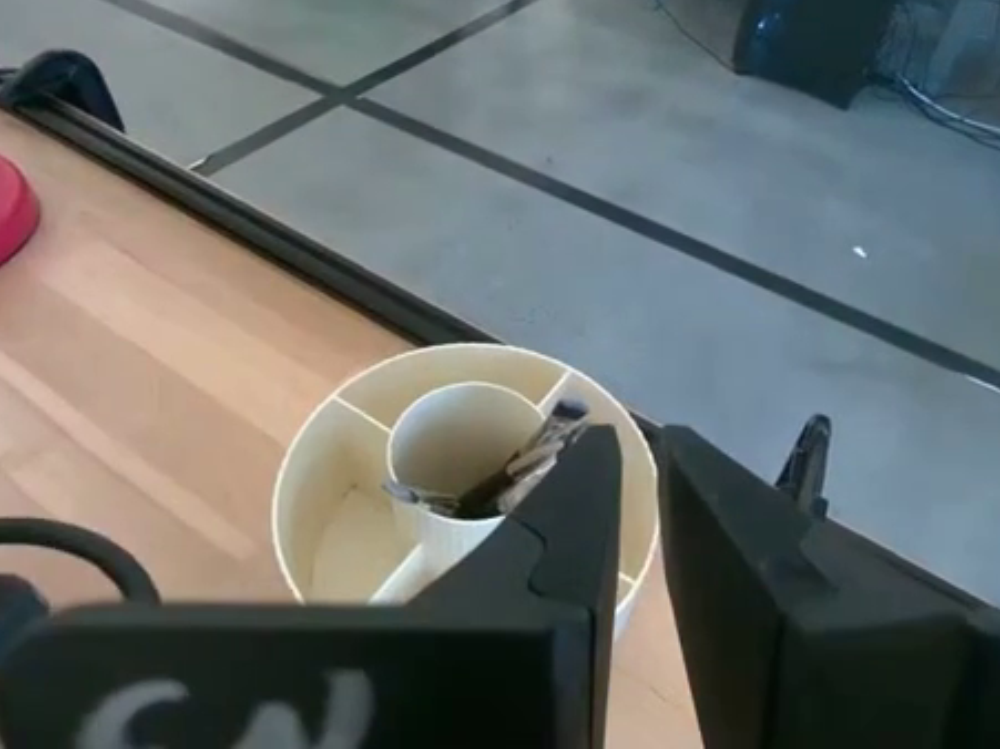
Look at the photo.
**Question:** remaining TCP advance to the cup seen at 471,424 in cm? Round it.
**Answer:** About 16 cm

**Question:** How far does the cup seen at 471,424 sit to either side of the jaws in cm? Round it.
**Answer:** Left 5 cm

